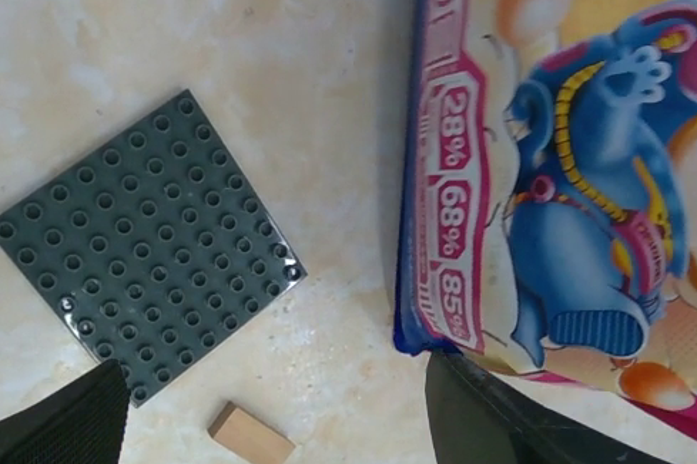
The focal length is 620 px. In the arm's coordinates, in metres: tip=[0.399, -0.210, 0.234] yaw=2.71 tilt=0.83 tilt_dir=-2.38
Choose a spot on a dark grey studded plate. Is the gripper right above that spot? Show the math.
Dark grey studded plate: at (146, 245)
Spot straight below the gripper: (144, 283)
Gap right in the picture: about 0.000 m
Gap up in the picture: about 0.021 m
Picture right, in the arm's axes = (cos(yaw), sin(yaw)) = (cos(2.71), sin(2.71)) = (-0.908, 0.418)
Picture up, in the arm's axes = (-sin(yaw), cos(yaw)) = (-0.418, -0.908)
Move = gap right * picture right + gap up * picture up = 0.000 * (-0.908, 0.418) + 0.021 * (-0.418, -0.908) = (-0.009, -0.019) m
Target = tip + move = (0.399, -0.210) + (-0.009, -0.019) = (0.390, -0.229) m
Length of the move = sqrt((-0.009)^2 + (-0.019)^2) = 0.021 m
Lined up (within 0.02 m)? 0.021 >= 0.02, so no
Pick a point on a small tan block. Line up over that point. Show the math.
Small tan block: at (237, 430)
Spot straight below the gripper: (144, 283)
Gap right in the picture: about 0.054 m
Gap up in the picture: about -0.091 m
Picture right, in the arm's axes = (cos(yaw), sin(yaw)) = (cos(2.71), sin(2.71)) = (-0.908, 0.418)
Picture up, in the arm's axes = (-sin(yaw), cos(yaw)) = (-0.418, -0.908)
Move = gap right * picture right + gap up * picture up = 0.054 * (-0.908, 0.418) + (-0.091) * (-0.418, -0.908) = (-0.011, 0.105) m
Target = tip + move = (0.399, -0.210) + (-0.011, 0.105) = (0.388, -0.105) m
Length of the move = sqrt((-0.011)^2 + 0.105^2) = 0.106 m
Lined up before the move (within 0.02 m)? 0.106 >= 0.02, so no
